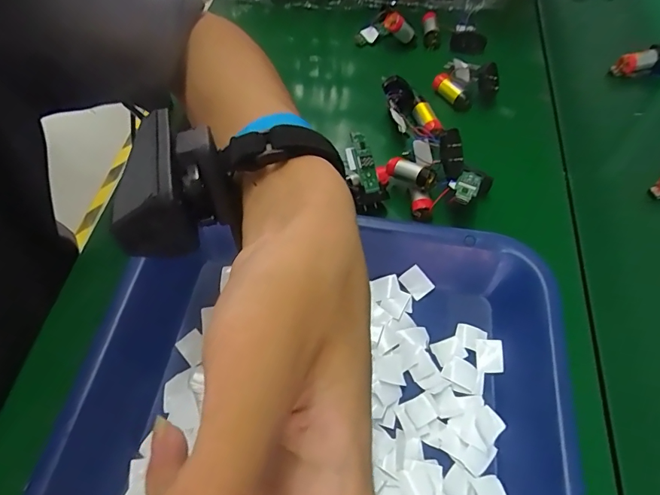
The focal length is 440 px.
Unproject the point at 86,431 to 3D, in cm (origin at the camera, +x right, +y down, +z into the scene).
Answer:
(-13.2, 10.0, 24.0)

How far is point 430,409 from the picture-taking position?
243 millimetres

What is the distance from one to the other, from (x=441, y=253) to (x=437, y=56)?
0.235 metres

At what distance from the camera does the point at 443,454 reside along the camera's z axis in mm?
233

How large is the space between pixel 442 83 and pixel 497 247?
0.178 meters

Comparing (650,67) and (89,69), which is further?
(650,67)

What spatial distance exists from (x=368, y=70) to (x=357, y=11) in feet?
0.199

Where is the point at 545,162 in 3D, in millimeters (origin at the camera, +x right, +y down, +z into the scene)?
(198, -78, 396)

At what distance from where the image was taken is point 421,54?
419 mm

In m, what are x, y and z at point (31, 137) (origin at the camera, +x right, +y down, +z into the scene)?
(-0.163, -0.060, 0.244)

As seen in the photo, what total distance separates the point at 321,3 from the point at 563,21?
328mm

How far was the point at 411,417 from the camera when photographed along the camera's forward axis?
0.240 m

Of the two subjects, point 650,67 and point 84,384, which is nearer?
point 84,384

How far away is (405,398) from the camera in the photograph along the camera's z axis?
9.70 inches

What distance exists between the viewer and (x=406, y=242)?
277 millimetres

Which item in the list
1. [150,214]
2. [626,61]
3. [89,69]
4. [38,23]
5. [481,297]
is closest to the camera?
[150,214]

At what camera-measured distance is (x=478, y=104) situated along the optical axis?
0.387m

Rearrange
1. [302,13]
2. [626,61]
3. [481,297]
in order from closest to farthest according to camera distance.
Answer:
[481,297]
[626,61]
[302,13]

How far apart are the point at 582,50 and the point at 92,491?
0.730 meters

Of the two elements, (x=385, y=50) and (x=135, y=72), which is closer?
(x=135, y=72)

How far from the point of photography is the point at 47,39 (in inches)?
8.64

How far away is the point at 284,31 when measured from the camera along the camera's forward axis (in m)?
0.476
